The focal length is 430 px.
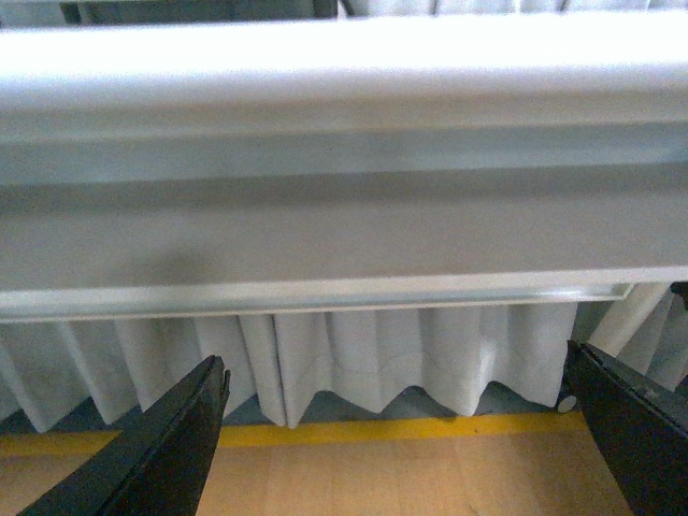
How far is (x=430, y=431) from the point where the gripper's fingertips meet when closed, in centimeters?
78.0

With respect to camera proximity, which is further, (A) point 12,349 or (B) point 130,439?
(A) point 12,349

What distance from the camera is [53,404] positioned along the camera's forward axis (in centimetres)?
72.4

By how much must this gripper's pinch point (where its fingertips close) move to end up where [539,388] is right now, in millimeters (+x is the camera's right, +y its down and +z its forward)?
(337, 200, 655)

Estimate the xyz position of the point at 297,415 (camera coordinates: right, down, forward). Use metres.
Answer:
(-0.082, 0.264, 0.741)

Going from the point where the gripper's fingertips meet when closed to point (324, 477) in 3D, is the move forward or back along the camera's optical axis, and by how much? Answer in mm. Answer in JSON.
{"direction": "forward", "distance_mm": 656}

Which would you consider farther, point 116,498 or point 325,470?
point 325,470

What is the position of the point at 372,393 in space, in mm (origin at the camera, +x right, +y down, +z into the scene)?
(50, 234, 767)

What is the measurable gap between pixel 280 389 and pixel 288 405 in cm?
3.6

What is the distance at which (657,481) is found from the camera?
7.5cm

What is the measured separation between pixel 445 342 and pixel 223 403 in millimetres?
763

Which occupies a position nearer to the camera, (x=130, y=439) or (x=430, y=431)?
(x=130, y=439)

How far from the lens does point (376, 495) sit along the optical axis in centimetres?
73.3

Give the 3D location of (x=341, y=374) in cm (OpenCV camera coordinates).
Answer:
(-0.6, 20.6, 79.1)

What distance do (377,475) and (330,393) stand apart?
0.174 m

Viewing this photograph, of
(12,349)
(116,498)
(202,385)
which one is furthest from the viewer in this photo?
(12,349)

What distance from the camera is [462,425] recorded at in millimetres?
809

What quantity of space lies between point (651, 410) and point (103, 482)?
91mm

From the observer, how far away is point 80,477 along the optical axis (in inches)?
2.55

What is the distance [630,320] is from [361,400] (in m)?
0.507

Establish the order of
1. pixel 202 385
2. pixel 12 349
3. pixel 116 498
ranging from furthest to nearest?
pixel 12 349 > pixel 202 385 > pixel 116 498

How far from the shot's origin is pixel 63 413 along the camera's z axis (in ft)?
2.395

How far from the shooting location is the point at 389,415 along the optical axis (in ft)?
2.707

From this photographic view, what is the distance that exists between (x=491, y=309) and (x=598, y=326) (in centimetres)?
19.0

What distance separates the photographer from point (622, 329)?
0.775 meters

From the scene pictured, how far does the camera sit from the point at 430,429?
0.808 metres

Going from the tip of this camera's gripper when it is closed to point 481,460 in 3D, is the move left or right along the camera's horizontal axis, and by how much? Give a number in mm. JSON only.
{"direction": "right", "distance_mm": 240}
